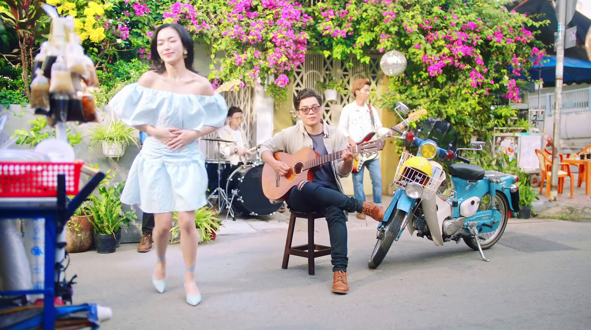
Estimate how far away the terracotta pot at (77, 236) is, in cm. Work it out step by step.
Edges: (79, 215), (79, 252)
Physical size parallel to the image plane ≈ 37.8 cm
Apparent size = 252 - 215 = 37 px
Focal length ≈ 510 px
Distance = focal length × physical size / apparent size = 510 × 37.8 / 37 = 521.0 cm
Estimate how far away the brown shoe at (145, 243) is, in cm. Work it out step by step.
Edges: (144, 233), (144, 252)
Physical size parallel to the image plane ≈ 20.5 cm
Apparent size = 252 - 233 = 19 px
Distance = focal length × physical size / apparent size = 510 × 20.5 / 19 = 550.3 cm
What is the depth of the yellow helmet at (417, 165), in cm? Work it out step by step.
Edges: (403, 164), (432, 173)
Physical size parallel to the image plane ≈ 28.7 cm
Apparent size = √((432 - 403)² + (173 - 164)²) = 30 px
Distance = focal length × physical size / apparent size = 510 × 28.7 / 30 = 487.9 cm
